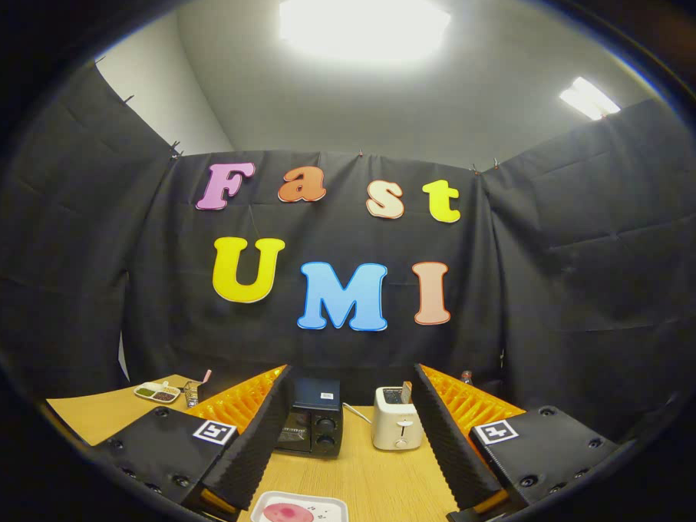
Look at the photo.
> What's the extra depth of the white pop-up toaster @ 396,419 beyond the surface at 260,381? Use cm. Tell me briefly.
It's 33.7 cm deeper.
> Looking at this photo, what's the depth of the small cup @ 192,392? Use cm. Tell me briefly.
The camera is 55.6 cm from the small cup @ 192,392.
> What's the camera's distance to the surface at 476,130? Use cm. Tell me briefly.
I'd estimate 200.3 cm.
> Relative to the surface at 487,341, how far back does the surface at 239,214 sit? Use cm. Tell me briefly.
It's 19.6 cm farther away.
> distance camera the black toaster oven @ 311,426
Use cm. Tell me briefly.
I'd estimate 41.2 cm.
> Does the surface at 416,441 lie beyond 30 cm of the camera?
Yes
